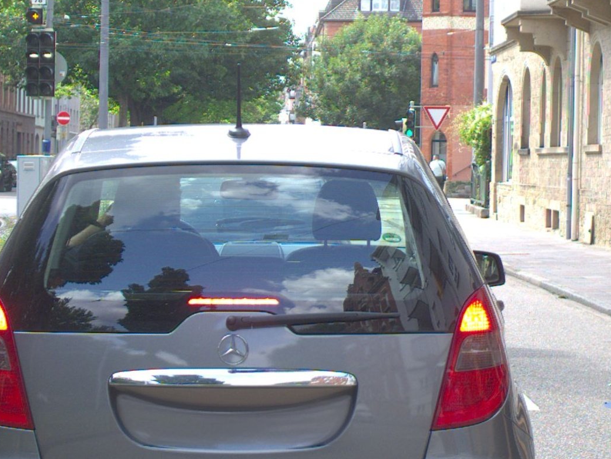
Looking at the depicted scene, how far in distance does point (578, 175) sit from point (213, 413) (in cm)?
3657

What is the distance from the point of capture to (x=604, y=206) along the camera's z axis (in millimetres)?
38110

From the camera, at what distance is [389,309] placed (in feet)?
20.0

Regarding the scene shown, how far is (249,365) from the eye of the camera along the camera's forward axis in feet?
18.1

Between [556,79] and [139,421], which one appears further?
[556,79]

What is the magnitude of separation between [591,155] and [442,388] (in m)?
33.8

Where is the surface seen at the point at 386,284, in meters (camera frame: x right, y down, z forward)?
(0.23, 0.16, 5.84)

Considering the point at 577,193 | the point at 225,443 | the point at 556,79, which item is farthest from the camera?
the point at 556,79

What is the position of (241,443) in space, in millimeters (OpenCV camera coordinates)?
(-176, 587, 5577)

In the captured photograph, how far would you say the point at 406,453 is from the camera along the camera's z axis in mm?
5588

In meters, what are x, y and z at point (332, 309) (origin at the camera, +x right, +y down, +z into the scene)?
(0.08, 0.24, 6.03)

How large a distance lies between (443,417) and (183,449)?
72 cm

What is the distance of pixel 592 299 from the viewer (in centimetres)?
2347

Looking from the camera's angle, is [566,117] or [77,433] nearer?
[77,433]

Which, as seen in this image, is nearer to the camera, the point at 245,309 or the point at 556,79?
the point at 245,309

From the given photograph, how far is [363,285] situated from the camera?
5887 mm

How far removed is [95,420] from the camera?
5578mm

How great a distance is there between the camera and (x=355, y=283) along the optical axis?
577 cm

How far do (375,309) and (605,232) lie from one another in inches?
1264

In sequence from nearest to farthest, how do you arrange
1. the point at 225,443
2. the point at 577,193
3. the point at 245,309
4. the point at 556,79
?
1. the point at 225,443
2. the point at 245,309
3. the point at 577,193
4. the point at 556,79

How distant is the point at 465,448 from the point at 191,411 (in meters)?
0.76

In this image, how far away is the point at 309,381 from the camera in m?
5.58

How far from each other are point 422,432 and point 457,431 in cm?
10
